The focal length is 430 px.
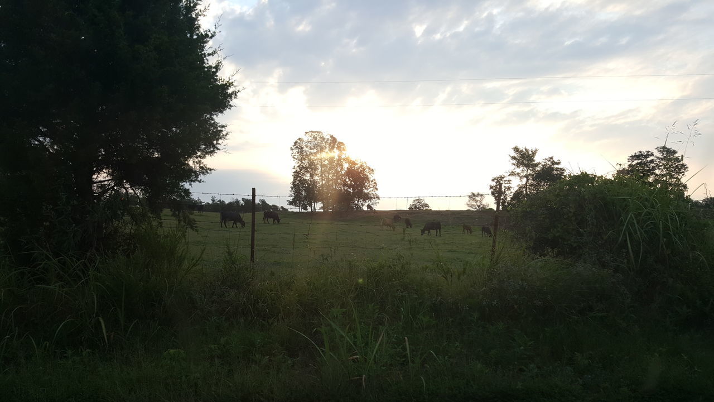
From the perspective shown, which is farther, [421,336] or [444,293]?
[444,293]

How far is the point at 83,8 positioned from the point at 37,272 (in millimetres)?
4873

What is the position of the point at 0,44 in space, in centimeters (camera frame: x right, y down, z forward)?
(-693, -303, 841)

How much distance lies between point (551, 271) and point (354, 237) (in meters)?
17.0

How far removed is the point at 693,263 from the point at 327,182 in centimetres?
5556

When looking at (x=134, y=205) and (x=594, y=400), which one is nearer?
(x=594, y=400)

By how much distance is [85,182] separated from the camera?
27.7 ft

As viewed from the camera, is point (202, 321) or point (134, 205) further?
point (134, 205)

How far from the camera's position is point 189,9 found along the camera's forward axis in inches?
391

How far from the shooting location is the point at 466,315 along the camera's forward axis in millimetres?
6707

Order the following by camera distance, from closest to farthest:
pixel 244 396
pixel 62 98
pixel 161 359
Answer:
pixel 244 396
pixel 161 359
pixel 62 98

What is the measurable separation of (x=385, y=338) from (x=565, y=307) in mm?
3189

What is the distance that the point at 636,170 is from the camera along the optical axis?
31.1ft

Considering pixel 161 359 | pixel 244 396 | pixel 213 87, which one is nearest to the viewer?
pixel 244 396

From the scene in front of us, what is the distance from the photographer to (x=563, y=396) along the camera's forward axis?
15.1 feet

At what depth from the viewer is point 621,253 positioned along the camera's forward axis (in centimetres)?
756

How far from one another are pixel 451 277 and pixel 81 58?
26.4 feet

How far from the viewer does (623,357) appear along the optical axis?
542cm

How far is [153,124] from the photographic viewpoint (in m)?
8.59

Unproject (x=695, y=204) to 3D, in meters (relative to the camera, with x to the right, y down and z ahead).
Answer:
(6.67, 0.06, 8.54)

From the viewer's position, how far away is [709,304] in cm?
676

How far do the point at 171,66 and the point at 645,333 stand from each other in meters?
9.47

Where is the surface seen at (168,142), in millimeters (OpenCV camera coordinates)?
(-3963, -1223, 9086)
